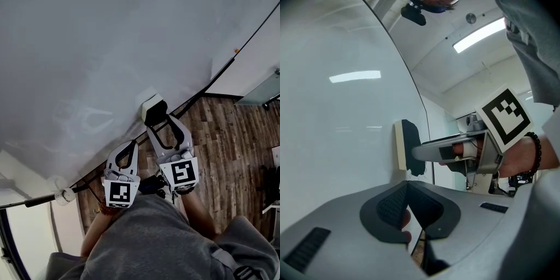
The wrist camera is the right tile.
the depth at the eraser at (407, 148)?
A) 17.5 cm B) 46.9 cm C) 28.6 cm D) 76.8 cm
A)
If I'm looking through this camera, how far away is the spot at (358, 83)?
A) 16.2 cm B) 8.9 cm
B)
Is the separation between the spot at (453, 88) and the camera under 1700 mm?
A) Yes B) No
B)
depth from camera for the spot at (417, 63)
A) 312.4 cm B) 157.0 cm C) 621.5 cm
B)
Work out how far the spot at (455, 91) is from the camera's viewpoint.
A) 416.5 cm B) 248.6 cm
B)
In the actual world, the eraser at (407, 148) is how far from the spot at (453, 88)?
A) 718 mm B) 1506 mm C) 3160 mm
C)
